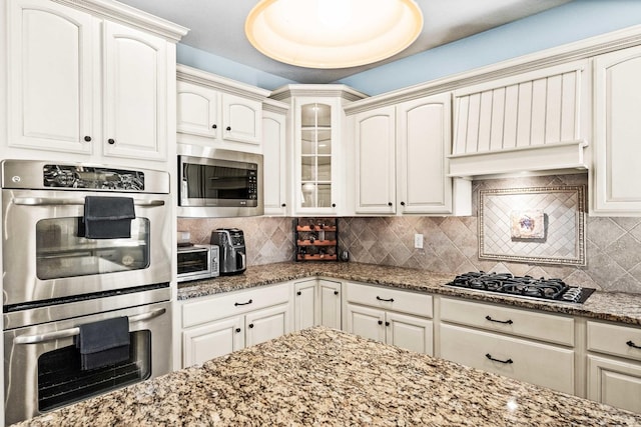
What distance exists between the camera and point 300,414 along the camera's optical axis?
33.3 inches

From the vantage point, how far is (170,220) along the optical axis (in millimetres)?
2221

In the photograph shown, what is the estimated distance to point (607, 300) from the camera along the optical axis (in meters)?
2.06

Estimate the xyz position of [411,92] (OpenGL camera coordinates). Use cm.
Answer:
(66, 89, -286)

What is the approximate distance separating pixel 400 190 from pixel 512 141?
85 centimetres

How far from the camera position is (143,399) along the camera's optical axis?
0.92m

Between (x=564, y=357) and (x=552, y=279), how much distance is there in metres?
0.66

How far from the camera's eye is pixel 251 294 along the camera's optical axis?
105 inches

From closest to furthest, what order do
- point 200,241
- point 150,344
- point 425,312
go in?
point 150,344, point 425,312, point 200,241

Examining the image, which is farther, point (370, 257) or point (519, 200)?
point (370, 257)

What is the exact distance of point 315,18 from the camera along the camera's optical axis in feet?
3.41

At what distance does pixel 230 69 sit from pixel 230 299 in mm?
1972

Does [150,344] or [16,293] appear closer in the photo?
[16,293]

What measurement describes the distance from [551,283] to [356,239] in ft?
5.50

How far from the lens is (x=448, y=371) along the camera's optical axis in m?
1.08

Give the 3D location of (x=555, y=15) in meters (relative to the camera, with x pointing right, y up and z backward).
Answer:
(1.52, 1.28, -2.54)

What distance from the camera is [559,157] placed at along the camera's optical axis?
7.10ft

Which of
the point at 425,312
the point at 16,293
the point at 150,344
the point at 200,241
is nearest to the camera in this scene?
the point at 16,293

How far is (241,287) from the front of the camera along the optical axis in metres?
2.57

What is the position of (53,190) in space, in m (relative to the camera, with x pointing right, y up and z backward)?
(-1.23, 0.11, -1.80)

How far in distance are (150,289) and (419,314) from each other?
1.63 m

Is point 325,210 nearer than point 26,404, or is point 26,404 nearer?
point 26,404

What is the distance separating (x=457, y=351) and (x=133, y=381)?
1.83 metres
